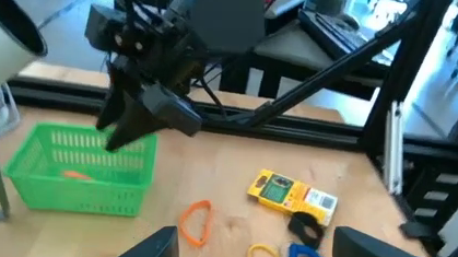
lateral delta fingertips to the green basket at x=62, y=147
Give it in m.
left by 0.223
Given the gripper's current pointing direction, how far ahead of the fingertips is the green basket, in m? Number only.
0.349
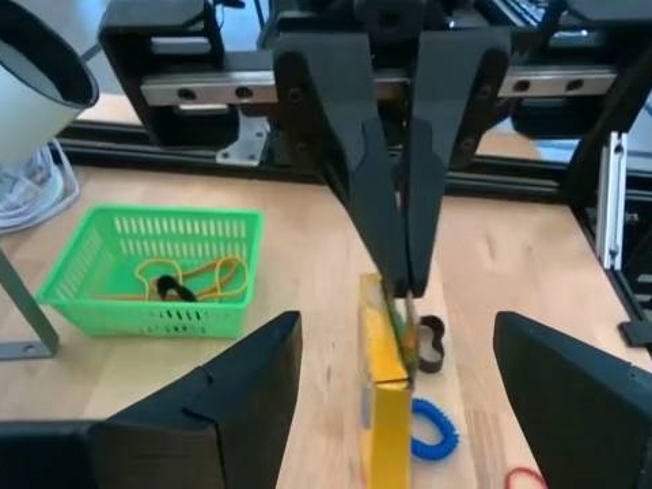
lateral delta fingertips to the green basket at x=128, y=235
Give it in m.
left by 0.226
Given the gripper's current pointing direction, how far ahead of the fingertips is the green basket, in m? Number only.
0.289
